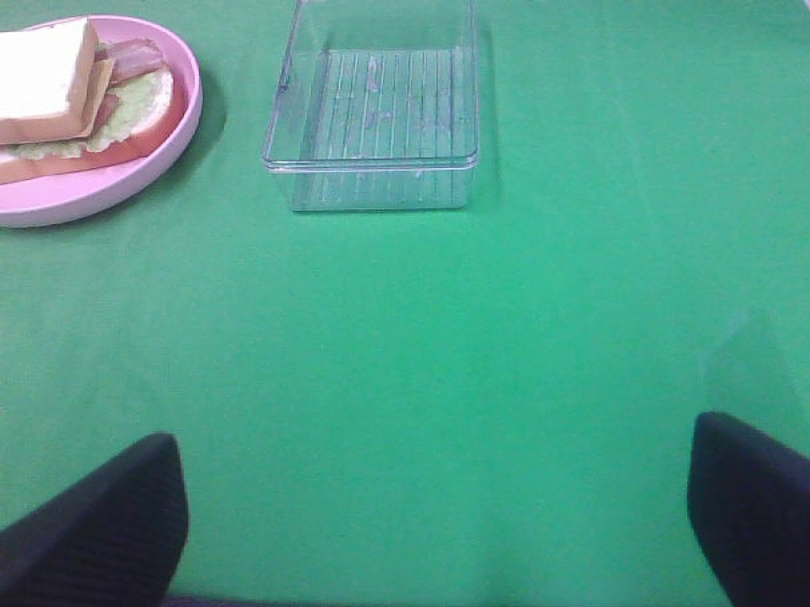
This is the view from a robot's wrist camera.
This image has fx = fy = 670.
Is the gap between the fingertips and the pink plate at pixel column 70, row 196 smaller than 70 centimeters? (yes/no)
yes
